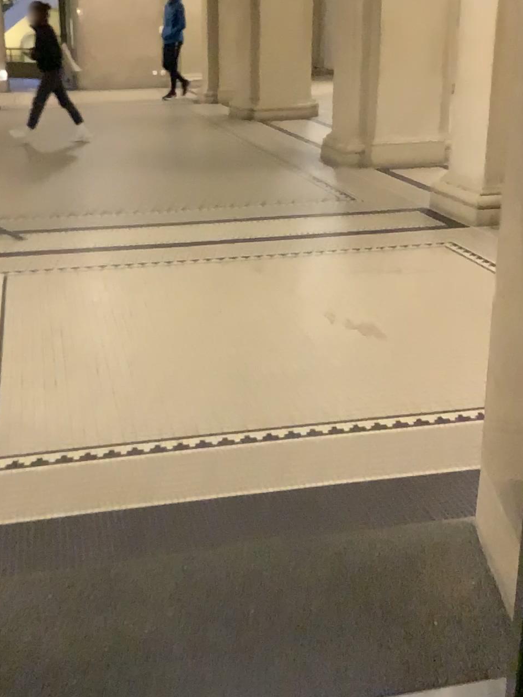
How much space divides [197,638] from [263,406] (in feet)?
4.37

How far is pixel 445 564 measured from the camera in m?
2.44

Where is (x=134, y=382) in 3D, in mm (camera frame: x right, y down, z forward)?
(-513, 136, 3581)

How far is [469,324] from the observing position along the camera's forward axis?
13.7 ft

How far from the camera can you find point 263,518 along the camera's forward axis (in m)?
2.67

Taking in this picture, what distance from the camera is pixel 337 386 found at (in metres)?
3.57

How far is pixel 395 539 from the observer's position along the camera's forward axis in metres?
2.57

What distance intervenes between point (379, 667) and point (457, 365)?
1.90 meters

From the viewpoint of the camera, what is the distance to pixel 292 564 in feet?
8.06

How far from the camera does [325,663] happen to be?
2.08 metres

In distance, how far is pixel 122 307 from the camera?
447cm

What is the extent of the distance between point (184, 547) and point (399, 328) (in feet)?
6.43

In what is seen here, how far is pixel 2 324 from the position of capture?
13.8 feet

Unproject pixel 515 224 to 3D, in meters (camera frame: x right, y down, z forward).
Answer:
(0.58, -0.28, 2.05)

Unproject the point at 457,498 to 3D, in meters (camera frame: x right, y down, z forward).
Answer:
(0.60, 0.45, 2.79)
